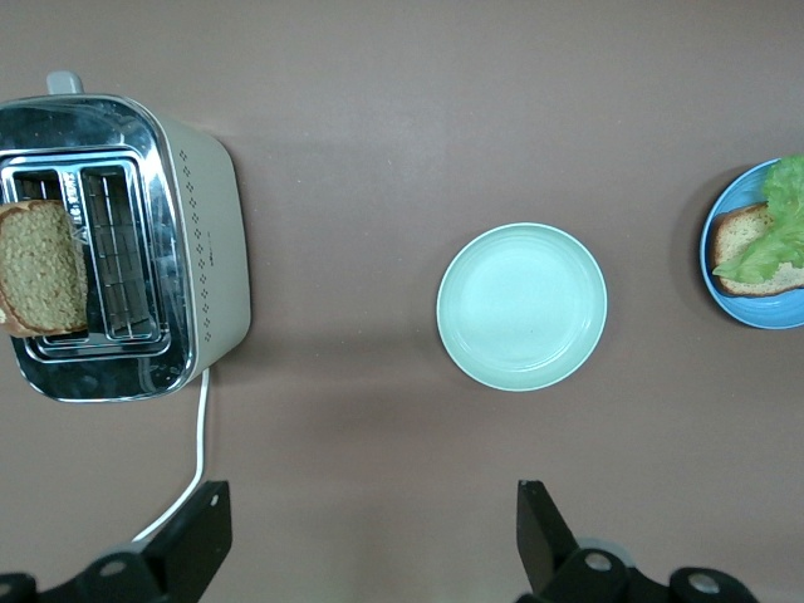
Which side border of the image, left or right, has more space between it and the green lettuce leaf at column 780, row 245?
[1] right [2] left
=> [2] left
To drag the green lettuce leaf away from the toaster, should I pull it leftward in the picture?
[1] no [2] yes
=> [1] no
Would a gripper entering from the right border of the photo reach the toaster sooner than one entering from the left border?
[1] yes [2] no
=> [2] no
